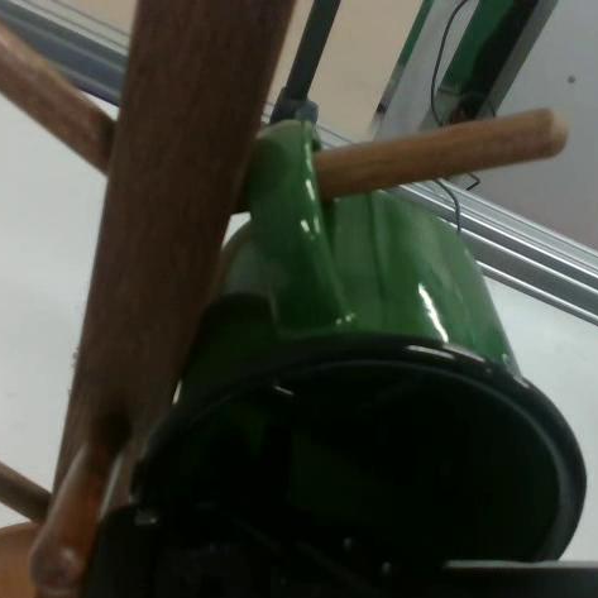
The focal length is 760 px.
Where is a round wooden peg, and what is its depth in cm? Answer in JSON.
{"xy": [445, 149], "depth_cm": 12.8}
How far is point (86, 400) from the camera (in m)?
0.165
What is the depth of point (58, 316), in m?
0.474
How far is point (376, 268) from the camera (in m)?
0.157
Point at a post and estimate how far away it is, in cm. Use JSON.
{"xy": [180, 191], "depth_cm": 12.6}
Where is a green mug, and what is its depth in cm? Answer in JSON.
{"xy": [414, 285], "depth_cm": 15.6}
